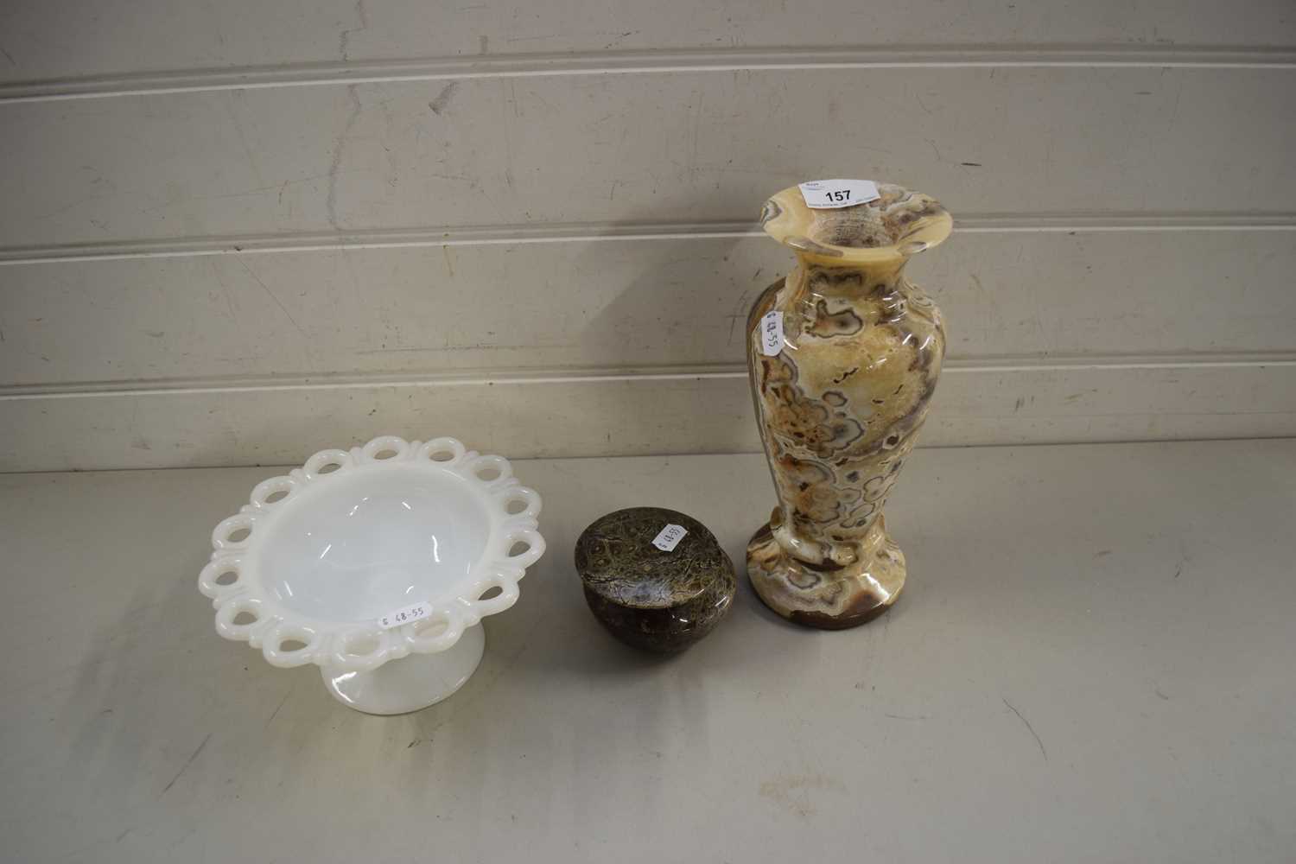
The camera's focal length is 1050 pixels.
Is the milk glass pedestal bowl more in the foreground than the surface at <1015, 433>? Yes.
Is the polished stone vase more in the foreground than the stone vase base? Yes.
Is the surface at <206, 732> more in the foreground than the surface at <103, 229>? Yes.
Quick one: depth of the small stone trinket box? 55.5 cm.
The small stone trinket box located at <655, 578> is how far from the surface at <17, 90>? 45.3 cm.
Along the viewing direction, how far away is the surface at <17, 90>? 59.7 cm.
